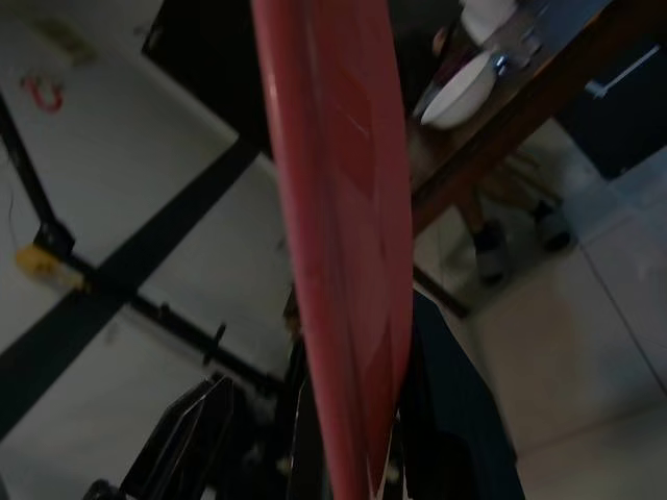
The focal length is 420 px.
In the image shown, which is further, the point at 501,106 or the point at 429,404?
the point at 501,106

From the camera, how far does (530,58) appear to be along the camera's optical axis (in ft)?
2.073

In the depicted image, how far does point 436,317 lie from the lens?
0.086 meters

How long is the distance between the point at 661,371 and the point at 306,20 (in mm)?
1092

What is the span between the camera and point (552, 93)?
582mm

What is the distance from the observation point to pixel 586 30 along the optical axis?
1.781 ft

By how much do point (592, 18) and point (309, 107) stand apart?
0.647m

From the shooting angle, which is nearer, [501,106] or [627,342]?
[501,106]

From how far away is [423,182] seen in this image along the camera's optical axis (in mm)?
671

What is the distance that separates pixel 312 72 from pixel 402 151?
0.118ft

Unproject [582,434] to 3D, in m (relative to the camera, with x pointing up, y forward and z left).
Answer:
(-0.414, 0.902, -0.534)

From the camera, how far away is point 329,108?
0.063 meters

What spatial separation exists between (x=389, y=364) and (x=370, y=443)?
12 millimetres

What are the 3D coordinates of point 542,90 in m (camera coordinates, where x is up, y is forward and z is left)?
(0.214, 0.581, -0.288)

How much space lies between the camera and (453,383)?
0.230 feet

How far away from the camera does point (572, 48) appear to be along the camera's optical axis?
1.817 feet

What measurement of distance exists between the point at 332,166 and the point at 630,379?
1091mm

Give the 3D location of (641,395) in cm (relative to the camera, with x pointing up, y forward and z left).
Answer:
(-31.4, 86.4, -63.4)

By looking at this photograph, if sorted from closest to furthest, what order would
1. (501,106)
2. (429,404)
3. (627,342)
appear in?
(429,404) → (501,106) → (627,342)

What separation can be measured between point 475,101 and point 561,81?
127 millimetres

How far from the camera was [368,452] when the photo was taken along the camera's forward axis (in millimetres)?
64

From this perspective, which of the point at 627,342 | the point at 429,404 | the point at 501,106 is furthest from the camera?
the point at 627,342
